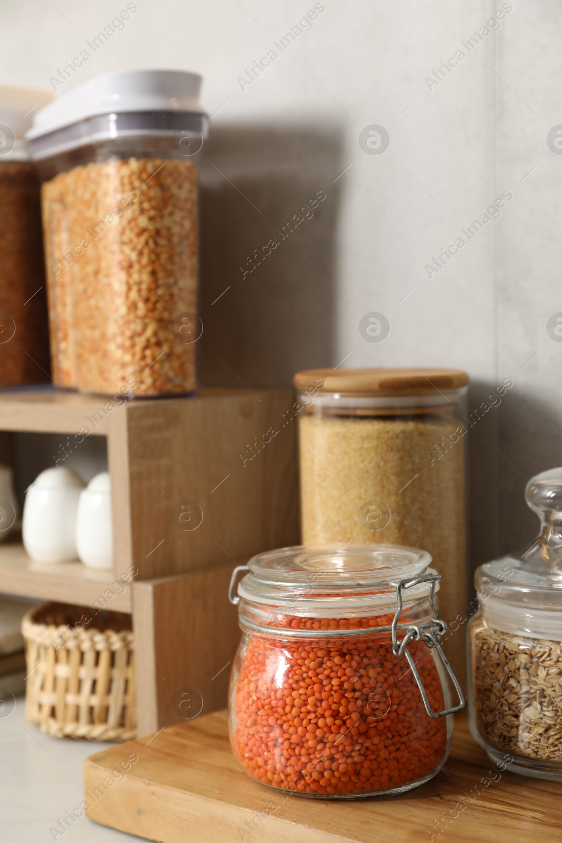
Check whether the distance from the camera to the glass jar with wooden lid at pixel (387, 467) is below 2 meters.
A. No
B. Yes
B
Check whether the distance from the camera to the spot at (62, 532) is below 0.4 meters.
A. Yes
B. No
B
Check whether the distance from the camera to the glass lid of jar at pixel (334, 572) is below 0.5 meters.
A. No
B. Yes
A
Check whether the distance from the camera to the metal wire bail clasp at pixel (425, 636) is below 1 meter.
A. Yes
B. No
A
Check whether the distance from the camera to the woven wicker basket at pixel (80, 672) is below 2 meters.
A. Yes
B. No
A
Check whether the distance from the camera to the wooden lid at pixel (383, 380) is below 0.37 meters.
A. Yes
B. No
B
